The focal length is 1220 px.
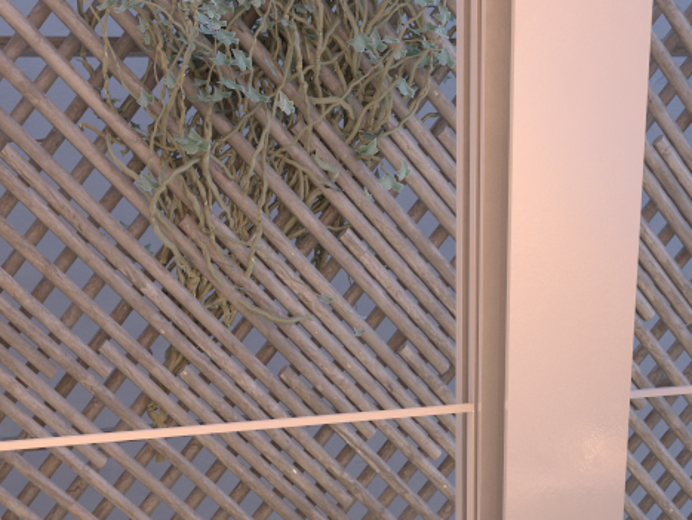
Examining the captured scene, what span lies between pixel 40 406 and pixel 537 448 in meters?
1.60

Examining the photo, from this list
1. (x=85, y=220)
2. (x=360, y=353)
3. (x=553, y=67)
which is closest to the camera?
(x=553, y=67)

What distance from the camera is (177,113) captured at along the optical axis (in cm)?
296

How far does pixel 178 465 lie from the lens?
288 centimetres

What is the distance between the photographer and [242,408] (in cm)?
294

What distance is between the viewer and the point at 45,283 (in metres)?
2.84

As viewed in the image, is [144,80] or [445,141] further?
[445,141]

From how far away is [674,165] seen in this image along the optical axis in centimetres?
338

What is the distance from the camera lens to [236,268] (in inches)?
115

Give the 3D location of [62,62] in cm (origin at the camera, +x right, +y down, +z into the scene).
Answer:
(-57, -36, 281)

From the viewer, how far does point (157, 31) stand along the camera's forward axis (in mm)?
2855

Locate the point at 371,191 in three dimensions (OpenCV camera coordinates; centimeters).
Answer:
(6, -14, 307)

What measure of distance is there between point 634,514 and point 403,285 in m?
0.90

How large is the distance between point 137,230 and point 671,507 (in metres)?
1.59

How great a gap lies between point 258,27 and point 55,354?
0.81 metres

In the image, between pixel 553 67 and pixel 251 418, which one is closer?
pixel 553 67

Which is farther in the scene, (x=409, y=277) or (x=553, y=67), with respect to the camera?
(x=409, y=277)

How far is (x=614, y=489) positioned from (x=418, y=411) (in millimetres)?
246

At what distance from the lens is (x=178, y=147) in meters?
2.88

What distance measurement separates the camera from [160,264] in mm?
2882

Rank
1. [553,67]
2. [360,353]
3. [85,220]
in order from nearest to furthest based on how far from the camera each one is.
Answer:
[553,67]
[85,220]
[360,353]

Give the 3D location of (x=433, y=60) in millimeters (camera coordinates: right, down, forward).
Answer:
(189, -396, 3115)

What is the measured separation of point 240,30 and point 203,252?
0.43 metres
